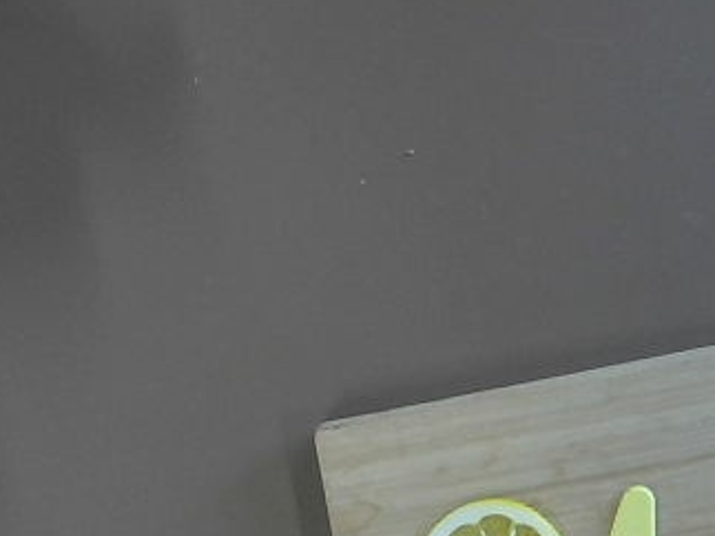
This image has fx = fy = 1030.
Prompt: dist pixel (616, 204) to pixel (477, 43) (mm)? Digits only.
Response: 84

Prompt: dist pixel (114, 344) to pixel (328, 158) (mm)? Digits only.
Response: 112

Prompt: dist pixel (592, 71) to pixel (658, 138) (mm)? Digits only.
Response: 37

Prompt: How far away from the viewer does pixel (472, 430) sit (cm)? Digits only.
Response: 37.8

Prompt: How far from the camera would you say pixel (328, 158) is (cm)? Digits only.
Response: 41.0

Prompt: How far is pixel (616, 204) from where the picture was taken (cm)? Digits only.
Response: 40.2

